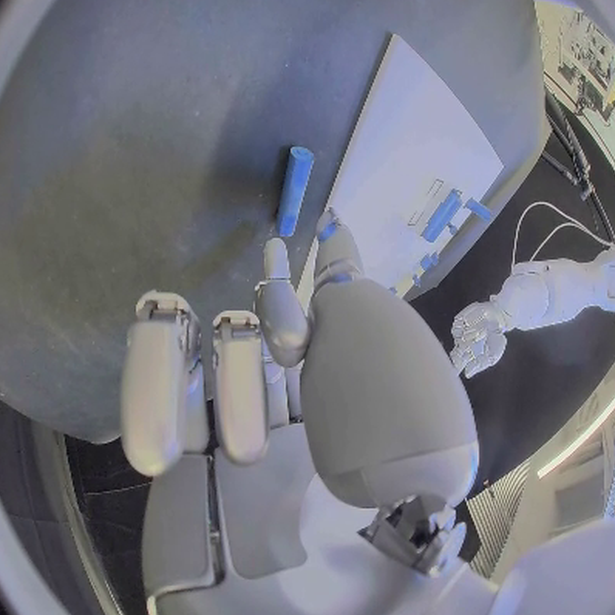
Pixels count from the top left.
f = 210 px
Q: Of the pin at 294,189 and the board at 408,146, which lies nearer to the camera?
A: The pin.
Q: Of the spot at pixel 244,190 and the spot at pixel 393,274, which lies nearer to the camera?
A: The spot at pixel 244,190.
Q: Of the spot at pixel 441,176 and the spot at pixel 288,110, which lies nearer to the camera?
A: The spot at pixel 288,110.
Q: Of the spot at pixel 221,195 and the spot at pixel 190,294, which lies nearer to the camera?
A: The spot at pixel 221,195.
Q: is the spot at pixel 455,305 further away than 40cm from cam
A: Yes.
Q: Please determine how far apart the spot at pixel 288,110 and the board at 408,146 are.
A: ~10.7cm.
